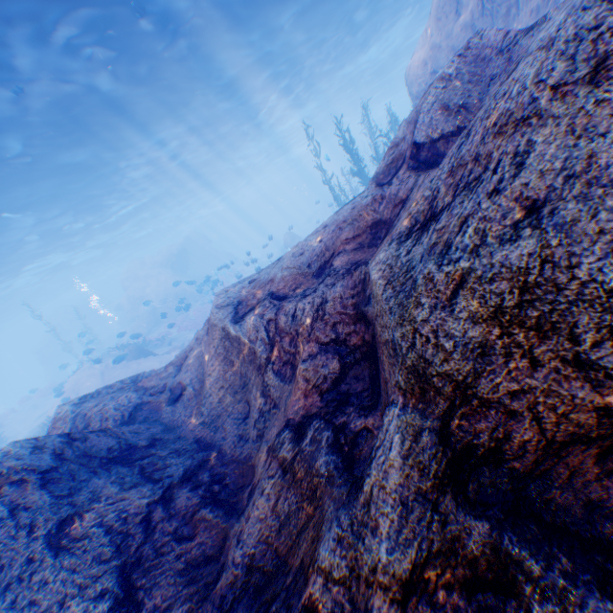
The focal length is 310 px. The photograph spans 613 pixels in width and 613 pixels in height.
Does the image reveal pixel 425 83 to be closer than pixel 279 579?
No

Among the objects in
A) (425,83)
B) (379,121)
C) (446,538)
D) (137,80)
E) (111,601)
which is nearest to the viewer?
(446,538)

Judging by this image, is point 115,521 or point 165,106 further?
point 165,106

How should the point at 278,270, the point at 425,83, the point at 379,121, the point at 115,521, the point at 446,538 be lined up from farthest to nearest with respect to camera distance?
the point at 379,121 → the point at 425,83 → the point at 278,270 → the point at 115,521 → the point at 446,538

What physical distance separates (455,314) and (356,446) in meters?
1.44

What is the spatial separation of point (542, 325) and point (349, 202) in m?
4.23

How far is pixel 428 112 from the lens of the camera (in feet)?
12.8

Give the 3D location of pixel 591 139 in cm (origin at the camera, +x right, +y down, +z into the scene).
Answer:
(138, -81, 148)

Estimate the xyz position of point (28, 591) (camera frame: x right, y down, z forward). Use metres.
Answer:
(-2.40, 2.45, 2.64)

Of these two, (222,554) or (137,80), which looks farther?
(137,80)

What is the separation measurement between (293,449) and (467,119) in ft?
13.9

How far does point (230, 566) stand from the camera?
2.44 metres

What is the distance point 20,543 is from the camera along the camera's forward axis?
2982 millimetres

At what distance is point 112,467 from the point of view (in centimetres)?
388

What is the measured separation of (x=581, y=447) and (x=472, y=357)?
0.64 meters

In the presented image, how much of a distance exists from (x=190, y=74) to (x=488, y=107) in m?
17.2

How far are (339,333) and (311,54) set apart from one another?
76.5ft

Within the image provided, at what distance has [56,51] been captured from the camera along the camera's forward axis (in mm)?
9680

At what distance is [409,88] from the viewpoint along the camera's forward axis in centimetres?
1121

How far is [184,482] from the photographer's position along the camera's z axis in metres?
3.55

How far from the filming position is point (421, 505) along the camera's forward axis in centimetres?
170

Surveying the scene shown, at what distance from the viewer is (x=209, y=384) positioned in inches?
181

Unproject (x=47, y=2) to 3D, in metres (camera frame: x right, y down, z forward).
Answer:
(-6.92, -8.12, 8.19)
